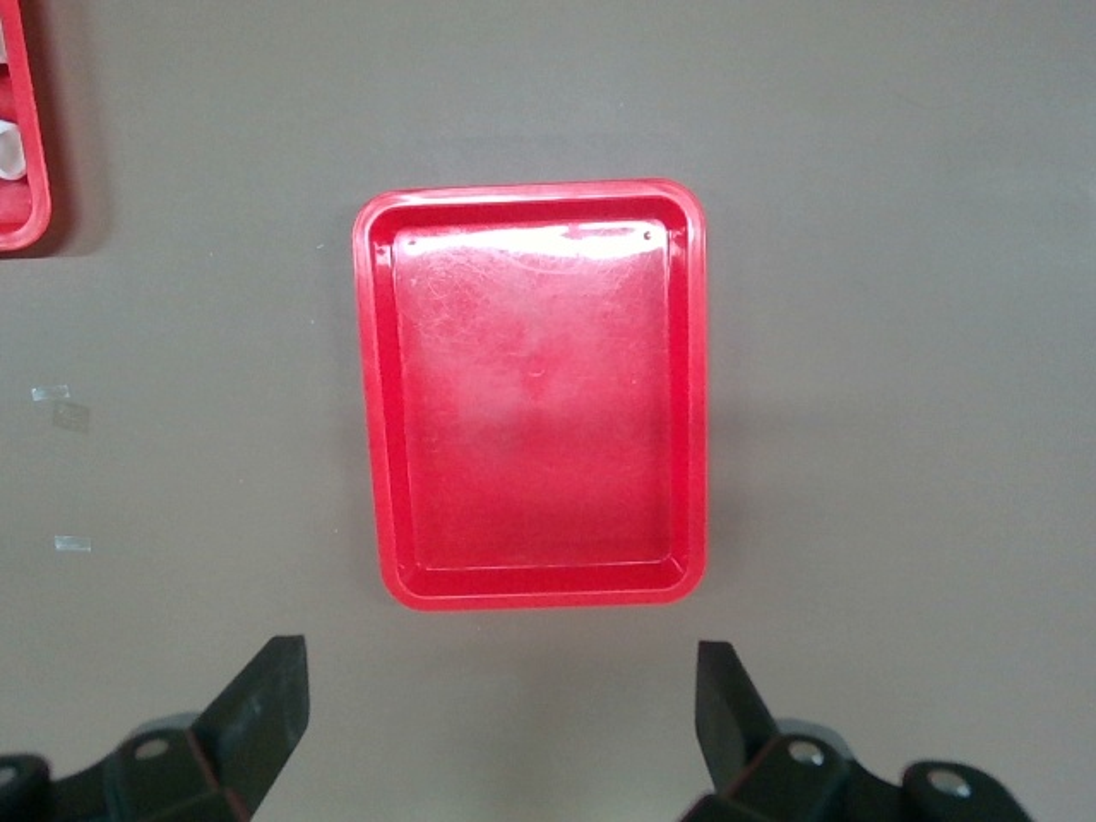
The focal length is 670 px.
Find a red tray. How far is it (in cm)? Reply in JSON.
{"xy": [535, 329], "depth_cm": 53.2}
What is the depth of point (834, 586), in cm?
56.6
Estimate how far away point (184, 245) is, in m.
0.525
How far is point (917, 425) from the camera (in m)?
0.542
